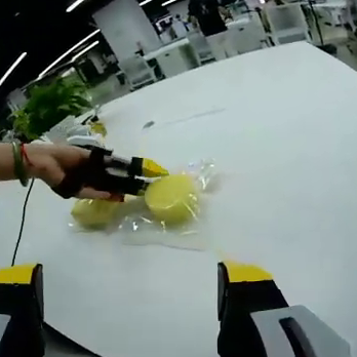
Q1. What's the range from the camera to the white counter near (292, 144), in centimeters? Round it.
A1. 35 cm

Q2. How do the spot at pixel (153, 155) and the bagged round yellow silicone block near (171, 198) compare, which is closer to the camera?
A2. the bagged round yellow silicone block near (171, 198)

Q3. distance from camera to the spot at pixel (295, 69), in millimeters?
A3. 576 mm

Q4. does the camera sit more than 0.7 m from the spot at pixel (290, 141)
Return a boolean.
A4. false

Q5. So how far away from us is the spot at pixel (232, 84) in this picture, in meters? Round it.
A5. 0.67 m

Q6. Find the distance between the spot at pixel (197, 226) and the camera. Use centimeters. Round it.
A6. 30 cm

